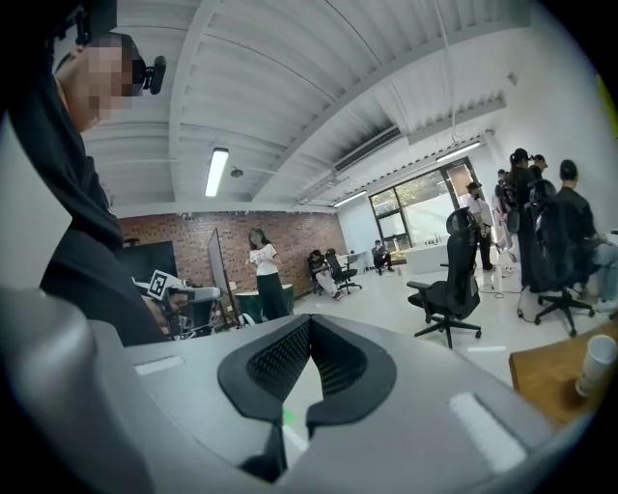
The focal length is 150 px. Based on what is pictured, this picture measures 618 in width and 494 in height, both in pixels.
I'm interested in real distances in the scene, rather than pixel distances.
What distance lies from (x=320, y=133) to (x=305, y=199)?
2.08m

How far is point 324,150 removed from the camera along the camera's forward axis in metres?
2.48

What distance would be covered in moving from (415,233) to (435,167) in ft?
6.73

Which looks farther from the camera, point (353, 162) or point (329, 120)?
point (353, 162)

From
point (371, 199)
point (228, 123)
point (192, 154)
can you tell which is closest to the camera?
point (228, 123)

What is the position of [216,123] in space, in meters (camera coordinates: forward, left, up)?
(1.309, 1.171, 1.451)

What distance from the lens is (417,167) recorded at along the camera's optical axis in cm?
337.6

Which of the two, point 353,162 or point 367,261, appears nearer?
point 353,162

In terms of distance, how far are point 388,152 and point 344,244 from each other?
3.42 meters

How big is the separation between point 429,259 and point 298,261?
316.4 cm

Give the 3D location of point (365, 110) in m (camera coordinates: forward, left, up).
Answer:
(1.626, -0.772, 1.893)

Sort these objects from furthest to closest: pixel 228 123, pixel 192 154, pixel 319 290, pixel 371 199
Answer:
pixel 371 199, pixel 319 290, pixel 192 154, pixel 228 123

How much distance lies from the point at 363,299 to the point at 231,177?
3.43 m

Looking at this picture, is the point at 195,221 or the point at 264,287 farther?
the point at 195,221

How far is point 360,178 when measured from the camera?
13.231ft

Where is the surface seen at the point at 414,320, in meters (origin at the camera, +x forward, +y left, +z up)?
(1.392, -1.212, -0.947)

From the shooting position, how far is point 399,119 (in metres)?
1.79

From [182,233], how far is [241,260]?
128.7cm

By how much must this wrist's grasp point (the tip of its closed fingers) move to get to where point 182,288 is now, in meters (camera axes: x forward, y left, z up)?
(0.153, 0.290, -0.055)

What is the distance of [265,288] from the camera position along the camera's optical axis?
189.3cm

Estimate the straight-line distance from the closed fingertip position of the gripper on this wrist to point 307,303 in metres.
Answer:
3.27

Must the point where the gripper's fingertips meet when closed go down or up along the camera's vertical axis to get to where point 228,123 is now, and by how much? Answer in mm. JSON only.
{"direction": "up", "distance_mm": 1528}

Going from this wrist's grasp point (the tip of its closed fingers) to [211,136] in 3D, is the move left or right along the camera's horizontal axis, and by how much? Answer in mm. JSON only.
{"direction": "left", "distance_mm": 1324}

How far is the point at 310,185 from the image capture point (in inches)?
146.83

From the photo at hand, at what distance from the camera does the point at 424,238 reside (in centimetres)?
372.0

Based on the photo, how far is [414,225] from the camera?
3911 mm

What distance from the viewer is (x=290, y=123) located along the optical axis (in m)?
1.68
